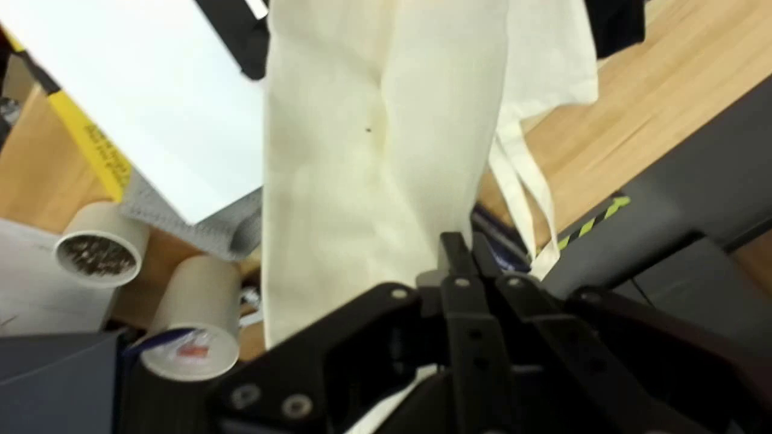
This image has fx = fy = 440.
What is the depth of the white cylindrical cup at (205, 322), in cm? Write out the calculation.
Actual span: about 8.8 cm
Endpoints: (158, 307), (238, 333)
Span in pixels = sqrt((238 - 158)^2 + (333 - 307)^2) = 84 px
Depth = focal length * actual span / span in pixels = 440 * 8.8 / 84 = 46.1 cm
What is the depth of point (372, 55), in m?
0.185
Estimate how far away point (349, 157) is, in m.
0.187
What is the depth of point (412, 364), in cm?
12.3
